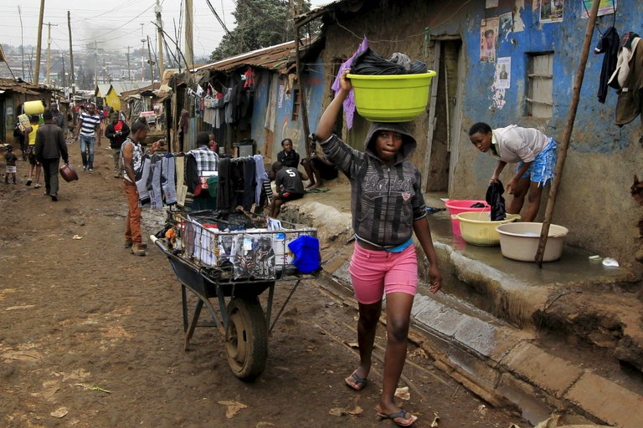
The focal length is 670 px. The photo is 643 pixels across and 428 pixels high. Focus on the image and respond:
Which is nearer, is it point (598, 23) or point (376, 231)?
point (376, 231)

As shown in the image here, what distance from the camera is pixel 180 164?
25.4 feet

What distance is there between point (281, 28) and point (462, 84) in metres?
20.4

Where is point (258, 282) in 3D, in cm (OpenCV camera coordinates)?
(-44, 48, 466)

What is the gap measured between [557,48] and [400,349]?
435 cm

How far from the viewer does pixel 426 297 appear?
668 cm

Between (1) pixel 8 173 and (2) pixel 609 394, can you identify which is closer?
(2) pixel 609 394

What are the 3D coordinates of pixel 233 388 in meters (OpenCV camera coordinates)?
(-0.63, 1.25, 4.81)

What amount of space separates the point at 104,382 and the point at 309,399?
58.0 inches

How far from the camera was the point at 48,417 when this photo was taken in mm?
4215

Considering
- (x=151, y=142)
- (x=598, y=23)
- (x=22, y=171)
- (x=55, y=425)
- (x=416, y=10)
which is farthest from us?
(x=151, y=142)

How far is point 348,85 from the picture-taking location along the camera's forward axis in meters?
4.24

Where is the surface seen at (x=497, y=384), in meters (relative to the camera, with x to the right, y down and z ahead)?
(1.31, 1.27, 5.02)

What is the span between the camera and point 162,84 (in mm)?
26250

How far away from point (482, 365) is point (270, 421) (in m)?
1.83

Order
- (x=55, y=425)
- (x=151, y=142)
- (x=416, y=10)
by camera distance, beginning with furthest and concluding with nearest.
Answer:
(x=151, y=142) > (x=416, y=10) > (x=55, y=425)

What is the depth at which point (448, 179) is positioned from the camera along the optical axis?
10.1 metres

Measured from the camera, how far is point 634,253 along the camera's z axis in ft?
19.5

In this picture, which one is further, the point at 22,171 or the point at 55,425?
the point at 22,171

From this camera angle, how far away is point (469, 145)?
8.73 meters

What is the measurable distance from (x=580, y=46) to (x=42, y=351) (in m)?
5.71

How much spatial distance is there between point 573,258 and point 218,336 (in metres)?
3.37

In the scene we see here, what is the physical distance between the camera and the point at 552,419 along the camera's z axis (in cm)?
414
